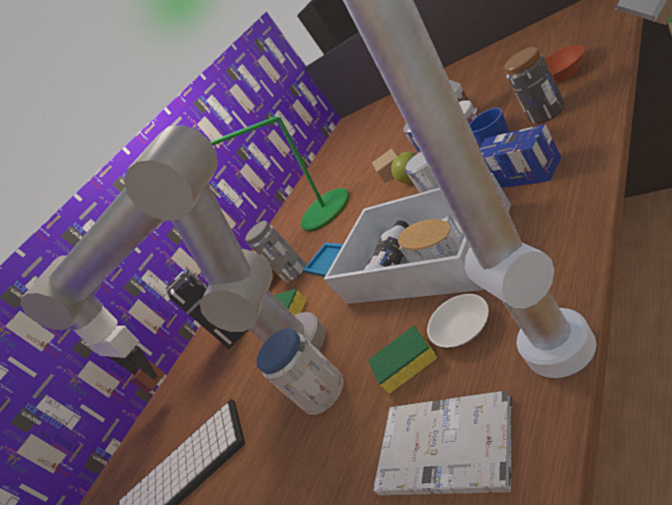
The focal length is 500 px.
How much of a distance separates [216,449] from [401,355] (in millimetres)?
399

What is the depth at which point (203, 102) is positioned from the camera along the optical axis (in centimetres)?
150.7

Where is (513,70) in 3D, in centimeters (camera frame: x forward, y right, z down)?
(97.2, 34.2, -35.0)

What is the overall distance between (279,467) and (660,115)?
1.445m

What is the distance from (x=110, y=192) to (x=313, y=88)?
90.6cm

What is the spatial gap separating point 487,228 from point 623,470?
946 mm

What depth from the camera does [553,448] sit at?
1.777 ft

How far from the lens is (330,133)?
1.895m

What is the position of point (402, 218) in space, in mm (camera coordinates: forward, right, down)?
(1032, 137, -71)

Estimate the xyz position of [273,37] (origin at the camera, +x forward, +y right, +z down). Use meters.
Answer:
(1.763, -0.219, -0.752)

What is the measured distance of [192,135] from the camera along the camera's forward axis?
2.501 feet

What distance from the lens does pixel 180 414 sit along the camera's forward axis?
1.096m

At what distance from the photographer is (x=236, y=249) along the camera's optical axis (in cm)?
84.3

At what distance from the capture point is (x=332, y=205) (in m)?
1.347

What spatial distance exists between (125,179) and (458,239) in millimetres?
559

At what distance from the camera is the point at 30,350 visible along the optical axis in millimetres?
1074

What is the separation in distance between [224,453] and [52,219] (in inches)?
27.10

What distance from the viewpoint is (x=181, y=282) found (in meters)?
1.105
